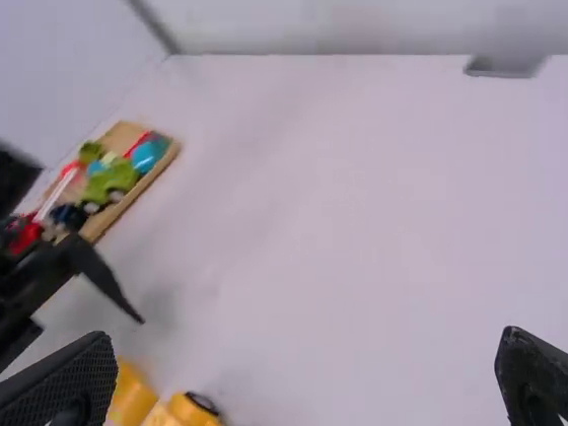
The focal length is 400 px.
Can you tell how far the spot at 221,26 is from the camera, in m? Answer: 0.700 meters.
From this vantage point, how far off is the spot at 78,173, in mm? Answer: 619 millimeters.
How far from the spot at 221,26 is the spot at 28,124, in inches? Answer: 16.0 inches.
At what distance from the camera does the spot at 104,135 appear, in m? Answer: 0.744 meters.
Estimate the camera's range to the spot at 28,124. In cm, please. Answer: 75.9 centimeters.
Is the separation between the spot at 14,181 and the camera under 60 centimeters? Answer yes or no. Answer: Yes.
